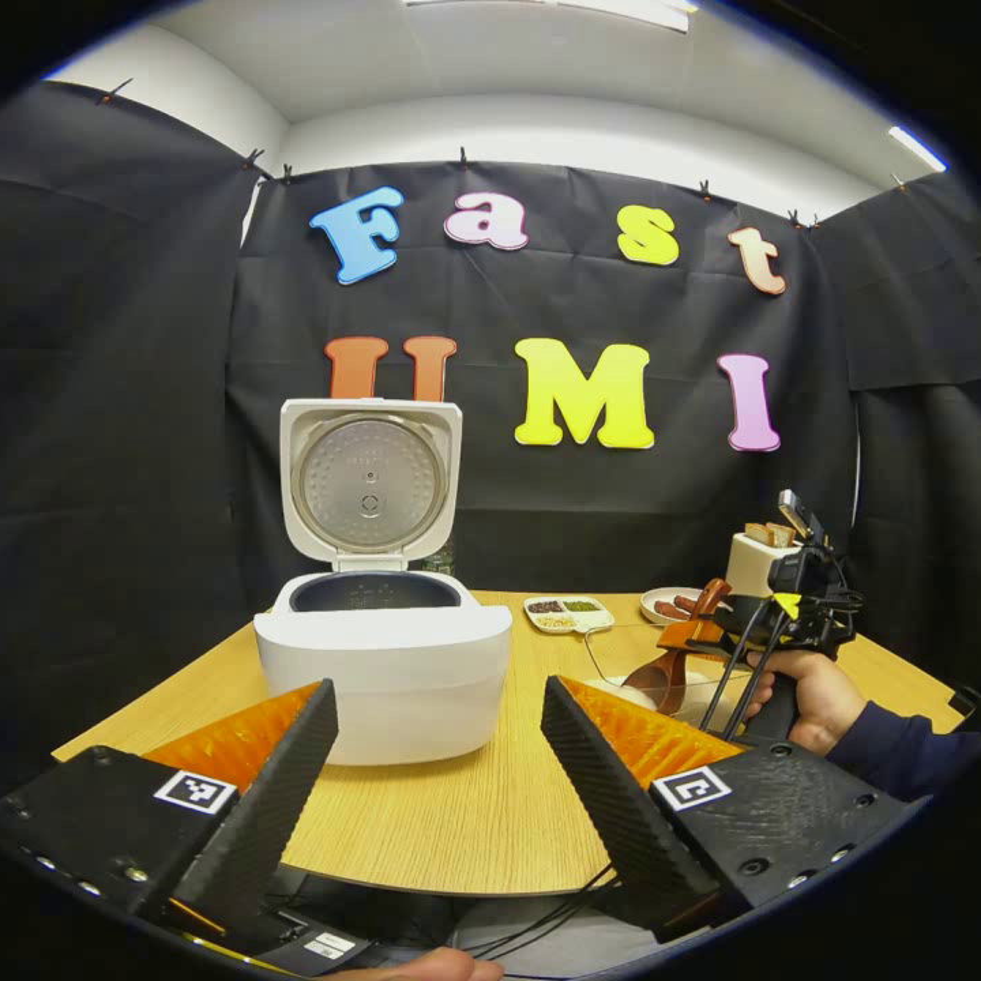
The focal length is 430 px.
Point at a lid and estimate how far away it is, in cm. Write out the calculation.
Pixel: (365, 447)
Edges: (281, 484), (455, 484)
Size in pixels = 455 − 281 = 174 px
Actual size ≈ 22.0 cm
Depth = focal length × actual size / size in pixels = 430 × 22.0 / 174 = 54.4 cm
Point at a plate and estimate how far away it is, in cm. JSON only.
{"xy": [662, 594], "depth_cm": 78.9}
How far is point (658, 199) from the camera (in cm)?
82.6
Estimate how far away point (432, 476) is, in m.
0.551
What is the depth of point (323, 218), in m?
0.898
